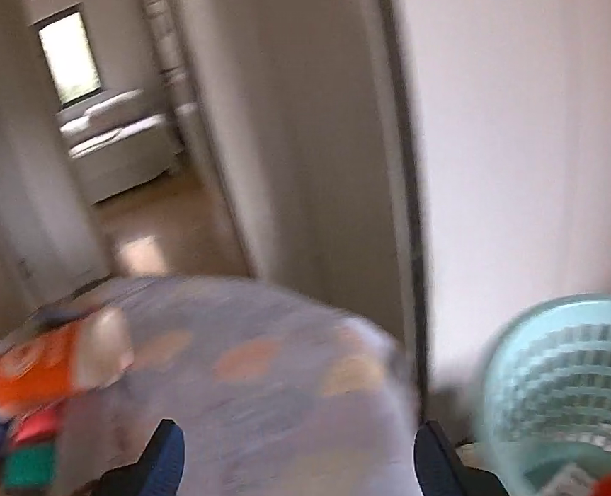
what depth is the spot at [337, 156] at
33.5 inches
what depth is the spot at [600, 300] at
13.4 inches
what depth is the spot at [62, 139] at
84.6 inches
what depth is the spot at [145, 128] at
139.0 inches
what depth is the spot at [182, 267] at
89.9 inches
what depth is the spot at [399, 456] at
9.7 inches
